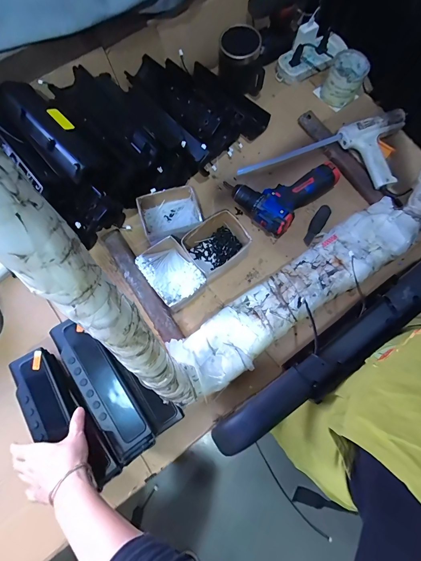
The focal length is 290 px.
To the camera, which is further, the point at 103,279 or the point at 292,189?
the point at 292,189

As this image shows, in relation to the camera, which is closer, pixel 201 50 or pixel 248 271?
pixel 248 271

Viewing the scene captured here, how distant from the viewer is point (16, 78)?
23.25 inches

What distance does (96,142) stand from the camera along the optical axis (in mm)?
542

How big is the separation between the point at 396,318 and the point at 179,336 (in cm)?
37.4

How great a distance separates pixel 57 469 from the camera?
40.1 centimetres

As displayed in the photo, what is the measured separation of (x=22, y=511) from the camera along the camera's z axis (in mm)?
526

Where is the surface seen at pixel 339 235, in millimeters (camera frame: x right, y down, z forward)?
(264, -94, 596)

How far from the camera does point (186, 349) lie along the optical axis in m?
0.517

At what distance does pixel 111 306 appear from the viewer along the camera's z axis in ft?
0.822

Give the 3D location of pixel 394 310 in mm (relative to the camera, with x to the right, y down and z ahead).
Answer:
(285, 46, 449)

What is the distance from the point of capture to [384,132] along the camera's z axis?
0.680 meters

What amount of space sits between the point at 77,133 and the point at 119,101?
0.475ft

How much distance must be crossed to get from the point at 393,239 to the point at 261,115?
436 mm

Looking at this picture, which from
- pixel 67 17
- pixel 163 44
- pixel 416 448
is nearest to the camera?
pixel 416 448

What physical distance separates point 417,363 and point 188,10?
891 mm

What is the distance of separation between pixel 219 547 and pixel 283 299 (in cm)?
103.6

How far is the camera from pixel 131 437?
486 millimetres

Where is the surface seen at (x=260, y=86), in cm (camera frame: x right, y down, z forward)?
(12.9, -49.9, 74.5)

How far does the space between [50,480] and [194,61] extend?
3.089ft

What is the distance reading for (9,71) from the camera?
1.893 feet

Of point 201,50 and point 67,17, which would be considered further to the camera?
point 201,50

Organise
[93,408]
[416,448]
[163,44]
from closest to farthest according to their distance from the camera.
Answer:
[416,448], [93,408], [163,44]
